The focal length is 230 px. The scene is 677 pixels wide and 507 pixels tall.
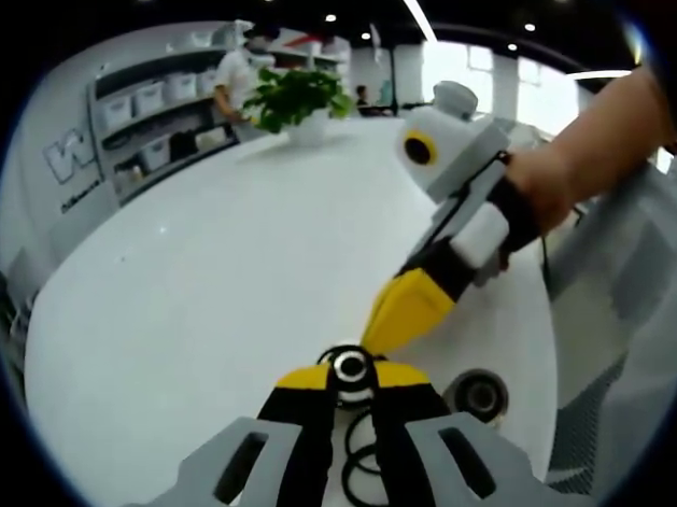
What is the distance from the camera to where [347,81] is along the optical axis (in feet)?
11.353

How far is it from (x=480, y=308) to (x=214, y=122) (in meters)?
3.012

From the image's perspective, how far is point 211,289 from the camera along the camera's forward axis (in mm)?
209

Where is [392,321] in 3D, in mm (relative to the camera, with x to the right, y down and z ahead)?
(27, 34, 109)

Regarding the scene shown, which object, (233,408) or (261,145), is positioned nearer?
(233,408)

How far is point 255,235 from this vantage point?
0.281m

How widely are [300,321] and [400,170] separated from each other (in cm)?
37.8

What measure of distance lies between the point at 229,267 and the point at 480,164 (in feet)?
0.824

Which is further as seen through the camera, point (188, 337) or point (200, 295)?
point (200, 295)

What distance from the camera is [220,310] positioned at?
7.31 inches

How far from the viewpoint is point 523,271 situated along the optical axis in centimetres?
18.6

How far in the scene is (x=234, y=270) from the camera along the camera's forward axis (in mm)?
229

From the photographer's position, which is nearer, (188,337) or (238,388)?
(238,388)

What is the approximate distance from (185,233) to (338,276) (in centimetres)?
28.0

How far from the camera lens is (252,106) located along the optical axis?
0.595 meters

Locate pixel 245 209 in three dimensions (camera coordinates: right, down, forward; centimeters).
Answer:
(-15.3, -7.3, 35.1)

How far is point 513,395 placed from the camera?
9.8cm

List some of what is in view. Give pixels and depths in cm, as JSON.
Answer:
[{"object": "gripped wheel", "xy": [350, 367], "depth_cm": 11.7}]
